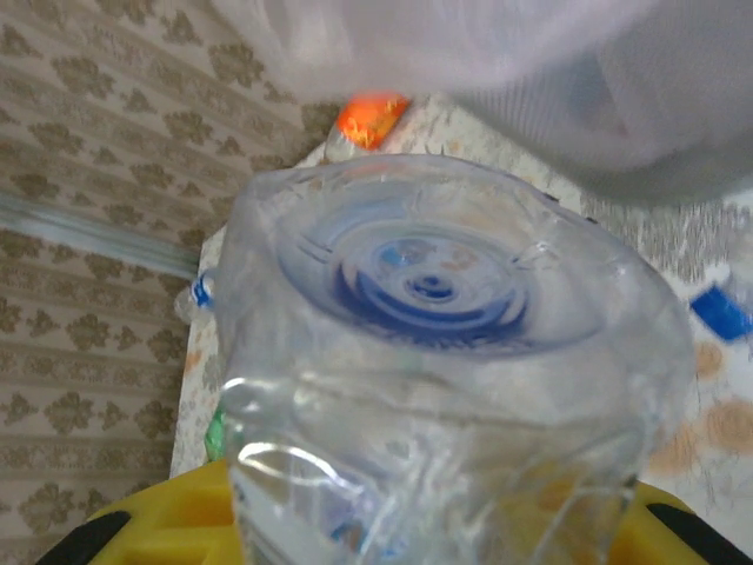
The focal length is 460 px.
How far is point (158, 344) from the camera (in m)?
0.896
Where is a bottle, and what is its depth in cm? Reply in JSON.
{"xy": [370, 117], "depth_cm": 52.3}
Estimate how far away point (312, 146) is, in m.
0.708
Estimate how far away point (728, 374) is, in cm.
25.8
